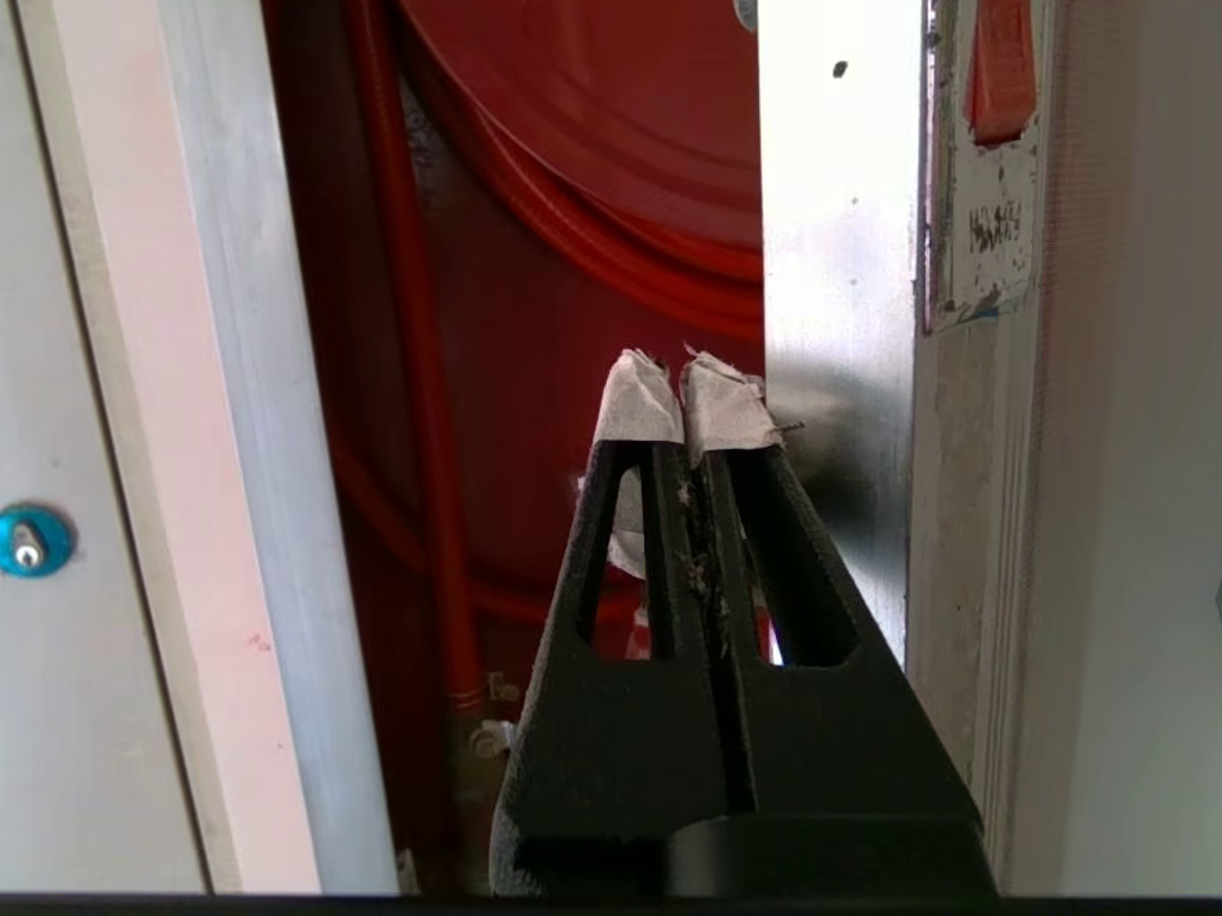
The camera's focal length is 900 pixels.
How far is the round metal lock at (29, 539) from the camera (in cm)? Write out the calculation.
Physical span ≈ 4.7 cm
Edges: (29, 505), (29, 577)
Apparent span = 577 − 505 = 72 px
Distance = focal length × physical span ÷ apparent span = 900 × 4.7 ÷ 72 = 58.8 cm
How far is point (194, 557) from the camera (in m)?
0.562
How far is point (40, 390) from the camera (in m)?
0.554
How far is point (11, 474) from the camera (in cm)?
56.1
